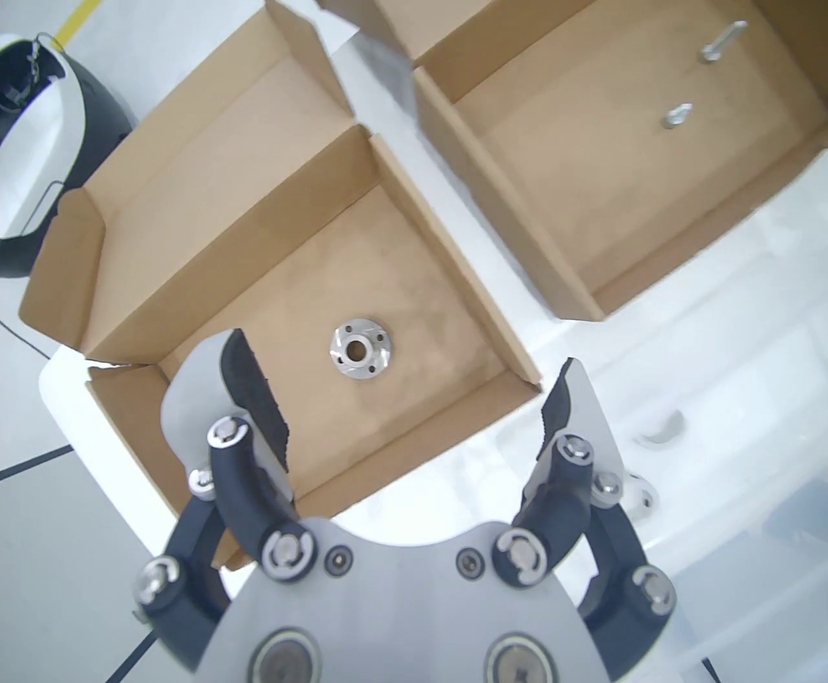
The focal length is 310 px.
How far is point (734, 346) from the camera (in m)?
0.253
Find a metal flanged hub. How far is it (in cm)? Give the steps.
Pixel: (360, 345)
Edges: (360, 319), (360, 379)
Apparent size = 379 - 319 = 60 px
Physical size ≈ 5.4 cm
Distance = focal length * physical size / apparent size = 310 * 5.4 / 60 = 27.9 cm
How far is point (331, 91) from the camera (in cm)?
22.0
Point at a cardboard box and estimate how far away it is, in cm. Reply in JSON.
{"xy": [248, 207], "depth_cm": 22.4}
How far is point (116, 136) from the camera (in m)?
0.898
